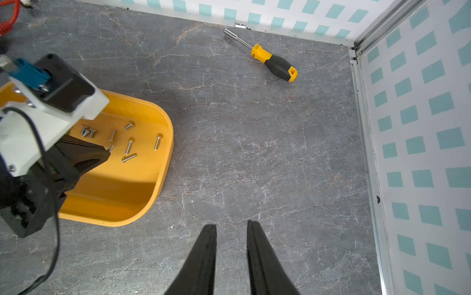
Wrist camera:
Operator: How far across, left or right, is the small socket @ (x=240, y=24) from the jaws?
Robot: 0.7 inches to the right, roughly.
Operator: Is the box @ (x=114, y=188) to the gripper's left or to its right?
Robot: Left, I think.
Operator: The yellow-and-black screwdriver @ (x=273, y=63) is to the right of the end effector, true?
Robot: Yep
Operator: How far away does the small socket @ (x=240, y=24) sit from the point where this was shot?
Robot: 15.7 inches or so.
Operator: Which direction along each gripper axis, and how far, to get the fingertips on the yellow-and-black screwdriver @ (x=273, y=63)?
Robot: Shift 3.4 inches to the right, 2.9 inches up and 12.8 inches forward.
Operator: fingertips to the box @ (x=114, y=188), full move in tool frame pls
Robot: The fingertips will meet the box @ (x=114, y=188) after a gripper-frame move of 7.9 inches to the left, 4.0 inches down and 6.0 inches forward.
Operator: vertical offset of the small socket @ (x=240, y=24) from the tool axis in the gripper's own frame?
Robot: 5.8 inches up.
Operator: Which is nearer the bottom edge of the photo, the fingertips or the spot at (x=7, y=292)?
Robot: The spot at (x=7, y=292) is nearer the bottom of the photo than the fingertips.
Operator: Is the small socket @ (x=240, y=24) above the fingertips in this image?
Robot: Yep.
